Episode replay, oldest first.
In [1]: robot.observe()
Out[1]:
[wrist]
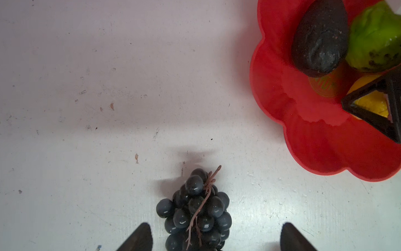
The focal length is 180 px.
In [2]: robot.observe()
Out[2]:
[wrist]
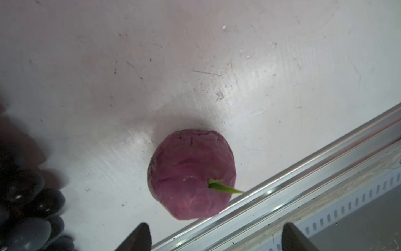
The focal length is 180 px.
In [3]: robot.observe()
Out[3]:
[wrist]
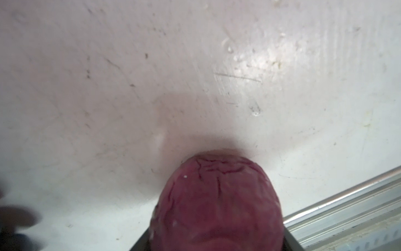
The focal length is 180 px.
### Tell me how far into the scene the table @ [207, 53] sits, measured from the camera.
About 0.07 m.

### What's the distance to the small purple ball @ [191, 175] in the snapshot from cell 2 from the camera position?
About 0.10 m.

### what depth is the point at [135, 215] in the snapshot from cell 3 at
About 0.12 m.

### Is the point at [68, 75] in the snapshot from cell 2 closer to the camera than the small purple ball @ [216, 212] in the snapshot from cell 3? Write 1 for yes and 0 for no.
0

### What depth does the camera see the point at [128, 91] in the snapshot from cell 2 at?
About 0.13 m.

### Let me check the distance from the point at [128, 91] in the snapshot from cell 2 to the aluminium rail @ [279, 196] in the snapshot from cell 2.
About 0.18 m.

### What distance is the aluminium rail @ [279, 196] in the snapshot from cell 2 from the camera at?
About 0.20 m.

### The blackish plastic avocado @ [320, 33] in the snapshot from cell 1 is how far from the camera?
About 0.19 m.

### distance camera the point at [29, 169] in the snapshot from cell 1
About 0.22 m.

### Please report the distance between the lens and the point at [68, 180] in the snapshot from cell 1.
About 0.22 m.

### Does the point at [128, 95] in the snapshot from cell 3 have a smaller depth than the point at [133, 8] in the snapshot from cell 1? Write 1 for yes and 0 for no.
1

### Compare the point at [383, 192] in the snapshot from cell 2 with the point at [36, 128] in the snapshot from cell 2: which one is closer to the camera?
The point at [36, 128] in the snapshot from cell 2.

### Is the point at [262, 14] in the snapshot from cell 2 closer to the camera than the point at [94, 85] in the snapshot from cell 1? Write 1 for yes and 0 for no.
1

